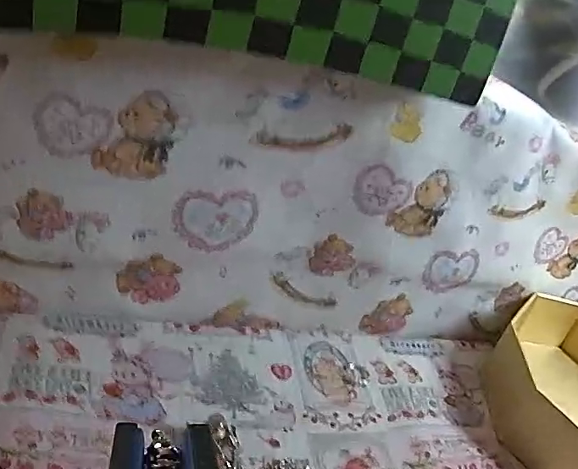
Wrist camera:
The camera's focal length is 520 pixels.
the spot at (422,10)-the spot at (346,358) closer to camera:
the spot at (422,10)
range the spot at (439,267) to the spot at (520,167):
2.7 in
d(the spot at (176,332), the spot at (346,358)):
3.5 in
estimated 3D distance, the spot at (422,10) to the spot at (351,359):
6.8 in
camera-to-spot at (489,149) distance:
9.1 in
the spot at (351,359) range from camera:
10.3 in
